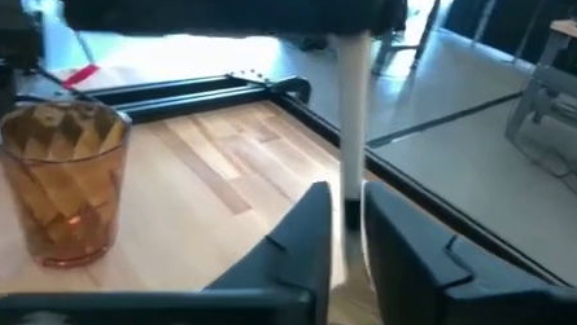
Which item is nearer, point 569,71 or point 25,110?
point 25,110

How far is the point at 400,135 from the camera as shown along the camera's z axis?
254.5 centimetres

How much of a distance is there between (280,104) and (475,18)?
13.549ft

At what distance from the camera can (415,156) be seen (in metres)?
2.357

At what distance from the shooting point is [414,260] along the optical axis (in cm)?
7.5

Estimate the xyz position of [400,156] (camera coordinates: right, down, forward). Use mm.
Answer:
(625, -37, 2329)

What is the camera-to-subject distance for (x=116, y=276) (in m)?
0.356

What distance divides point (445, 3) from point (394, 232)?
4.753 m

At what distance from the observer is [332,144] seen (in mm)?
600

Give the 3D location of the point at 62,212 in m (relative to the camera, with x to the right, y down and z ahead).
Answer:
(-0.162, 0.036, 0.318)

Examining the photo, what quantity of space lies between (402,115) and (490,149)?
1.956 feet

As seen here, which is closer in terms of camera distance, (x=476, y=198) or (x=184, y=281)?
(x=184, y=281)

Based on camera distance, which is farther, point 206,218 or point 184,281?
point 206,218

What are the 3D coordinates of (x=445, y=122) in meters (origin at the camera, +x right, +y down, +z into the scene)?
(1.081, -0.276, 2.827)

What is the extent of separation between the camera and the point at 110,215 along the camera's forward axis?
35.3 cm

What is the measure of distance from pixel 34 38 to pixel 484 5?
4417 mm

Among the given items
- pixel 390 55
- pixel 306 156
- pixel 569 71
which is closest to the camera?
pixel 306 156

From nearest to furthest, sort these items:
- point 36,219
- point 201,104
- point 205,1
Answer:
point 205,1 → point 36,219 → point 201,104

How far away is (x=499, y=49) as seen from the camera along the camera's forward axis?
156.97 inches

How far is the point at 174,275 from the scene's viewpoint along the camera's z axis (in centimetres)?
36.7

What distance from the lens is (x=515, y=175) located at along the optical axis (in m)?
2.379

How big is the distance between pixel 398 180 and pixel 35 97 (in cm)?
42.8

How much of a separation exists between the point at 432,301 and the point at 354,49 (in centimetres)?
5.8
